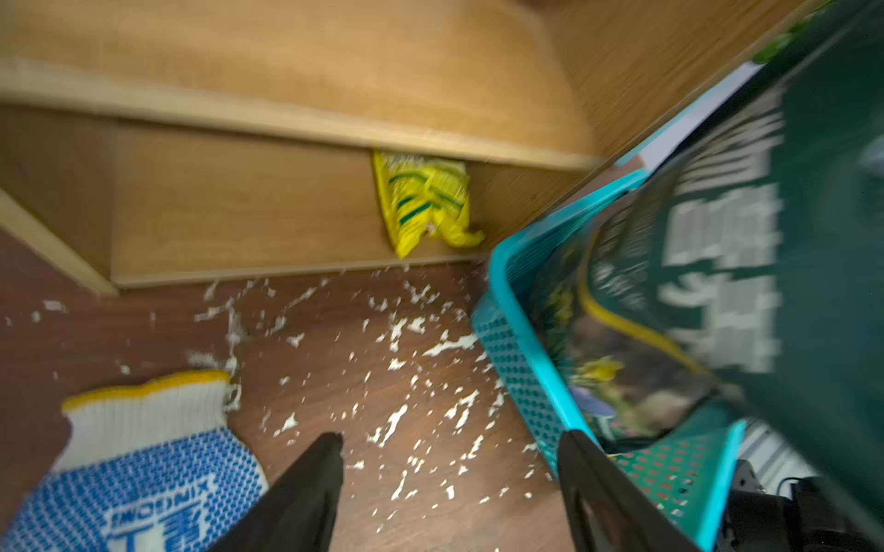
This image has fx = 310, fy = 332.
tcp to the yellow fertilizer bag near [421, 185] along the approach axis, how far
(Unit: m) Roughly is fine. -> approx. 0.23 m
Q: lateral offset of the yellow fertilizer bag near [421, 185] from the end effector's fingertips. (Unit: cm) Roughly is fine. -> 2 cm left
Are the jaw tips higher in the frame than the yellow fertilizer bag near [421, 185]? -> no
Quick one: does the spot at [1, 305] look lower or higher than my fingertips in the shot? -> higher
